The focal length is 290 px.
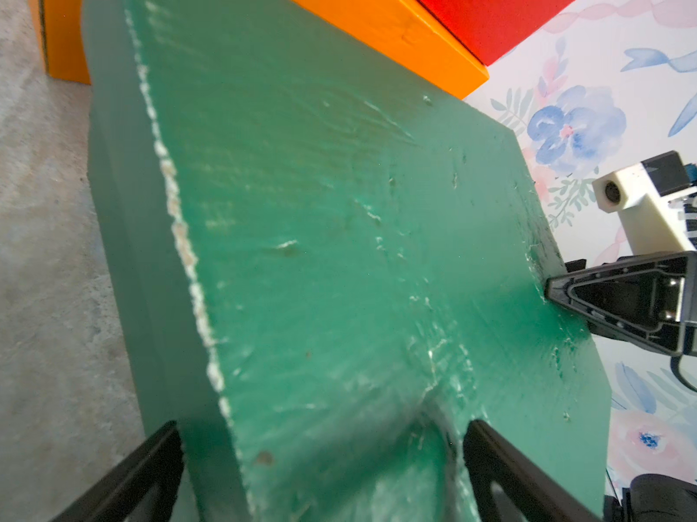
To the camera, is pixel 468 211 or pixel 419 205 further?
pixel 468 211

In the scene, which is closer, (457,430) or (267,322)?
(267,322)

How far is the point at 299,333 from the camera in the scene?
2.82 inches

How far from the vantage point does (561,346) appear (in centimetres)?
22.8

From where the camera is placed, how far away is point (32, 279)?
0.115 m

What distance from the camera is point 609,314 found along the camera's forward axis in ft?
0.750

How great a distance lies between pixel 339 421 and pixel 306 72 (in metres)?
0.106

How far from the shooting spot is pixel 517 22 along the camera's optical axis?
9.91 inches

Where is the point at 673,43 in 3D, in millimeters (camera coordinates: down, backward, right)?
(-322, -511, 510)

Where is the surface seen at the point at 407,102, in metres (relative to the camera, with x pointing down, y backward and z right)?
(-0.080, -0.161, 0.031)

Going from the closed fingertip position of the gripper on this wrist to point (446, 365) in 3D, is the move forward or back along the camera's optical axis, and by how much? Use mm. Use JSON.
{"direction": "forward", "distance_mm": 21}

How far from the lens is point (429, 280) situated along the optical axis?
0.402 feet

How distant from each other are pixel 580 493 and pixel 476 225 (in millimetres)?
158

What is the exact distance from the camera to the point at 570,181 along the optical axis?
61.2cm

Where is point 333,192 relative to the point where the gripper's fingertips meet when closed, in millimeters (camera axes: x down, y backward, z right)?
(-73, -1, 2)

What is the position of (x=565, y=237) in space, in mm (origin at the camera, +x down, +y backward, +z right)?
(-44, -622, 432)

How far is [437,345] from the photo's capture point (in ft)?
0.373

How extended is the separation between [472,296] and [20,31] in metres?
0.256

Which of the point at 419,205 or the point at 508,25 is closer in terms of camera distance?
the point at 419,205

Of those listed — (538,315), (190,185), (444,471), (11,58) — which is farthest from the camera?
(538,315)

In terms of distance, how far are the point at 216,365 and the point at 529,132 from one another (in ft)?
2.515

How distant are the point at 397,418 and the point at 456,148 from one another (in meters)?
0.161

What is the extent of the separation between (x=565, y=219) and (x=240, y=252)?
722 mm

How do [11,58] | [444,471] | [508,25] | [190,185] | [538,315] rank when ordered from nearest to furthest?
[190,185] → [444,471] → [11,58] → [538,315] → [508,25]

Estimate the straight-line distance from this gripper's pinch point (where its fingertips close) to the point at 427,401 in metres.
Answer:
0.035

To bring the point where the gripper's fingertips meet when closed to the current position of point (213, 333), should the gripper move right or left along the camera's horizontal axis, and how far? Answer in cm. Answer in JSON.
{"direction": "left", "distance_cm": 2.1}

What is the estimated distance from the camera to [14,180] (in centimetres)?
12.0
